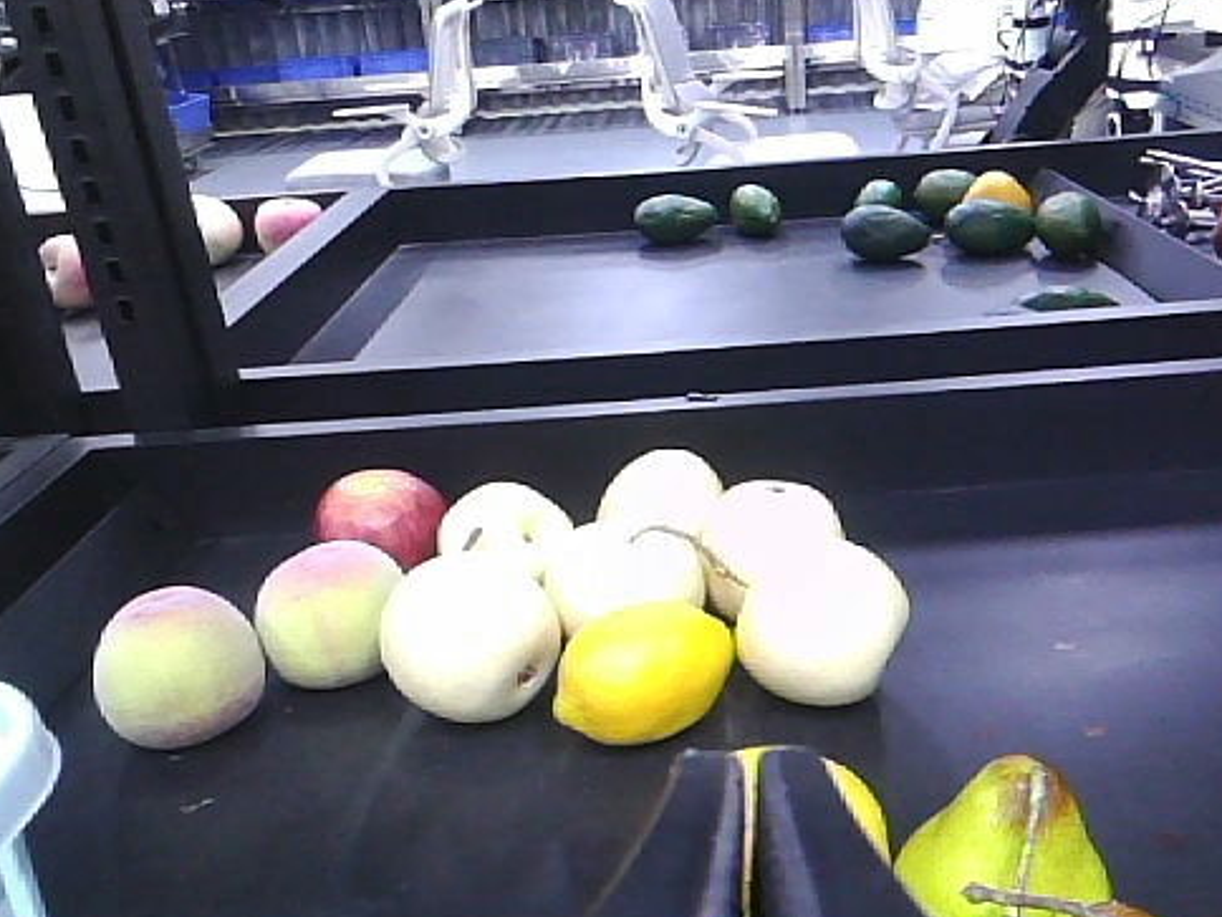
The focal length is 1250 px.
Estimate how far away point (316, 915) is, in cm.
51.3
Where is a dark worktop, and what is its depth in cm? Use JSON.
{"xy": [1150, 647], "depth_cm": 65.2}
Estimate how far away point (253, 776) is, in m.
0.602
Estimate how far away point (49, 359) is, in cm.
90.1
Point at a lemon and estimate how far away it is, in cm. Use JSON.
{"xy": [645, 673], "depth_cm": 57.7}
